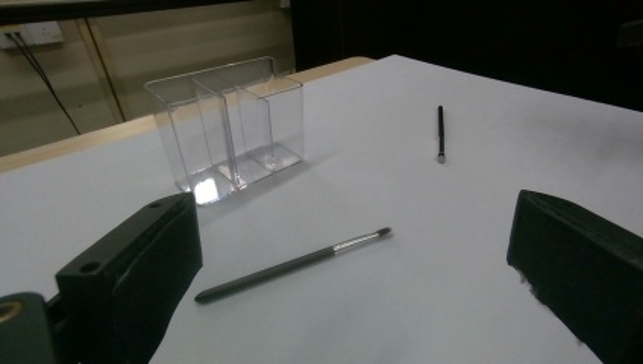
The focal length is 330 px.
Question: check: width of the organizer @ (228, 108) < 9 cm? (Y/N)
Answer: N

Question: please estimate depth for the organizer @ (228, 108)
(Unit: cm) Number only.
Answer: 27.0

